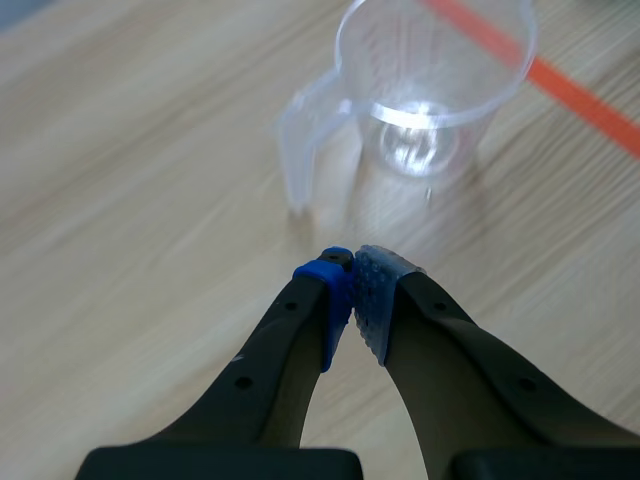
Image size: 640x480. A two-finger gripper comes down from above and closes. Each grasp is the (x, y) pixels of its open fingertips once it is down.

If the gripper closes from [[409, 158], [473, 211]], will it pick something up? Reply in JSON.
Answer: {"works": false, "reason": "misses"}

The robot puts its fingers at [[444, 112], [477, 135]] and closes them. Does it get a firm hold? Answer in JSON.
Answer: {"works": true}

